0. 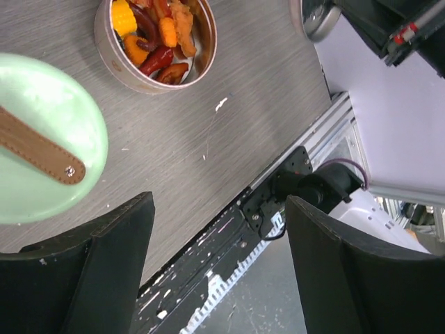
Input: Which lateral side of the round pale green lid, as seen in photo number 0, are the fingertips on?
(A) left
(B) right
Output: B
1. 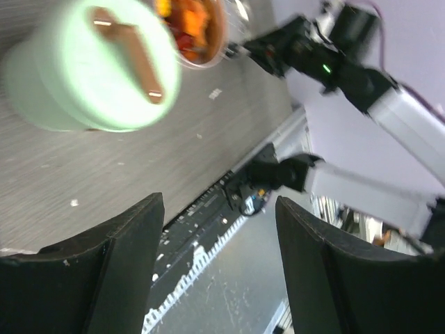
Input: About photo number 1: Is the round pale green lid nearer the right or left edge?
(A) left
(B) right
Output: A
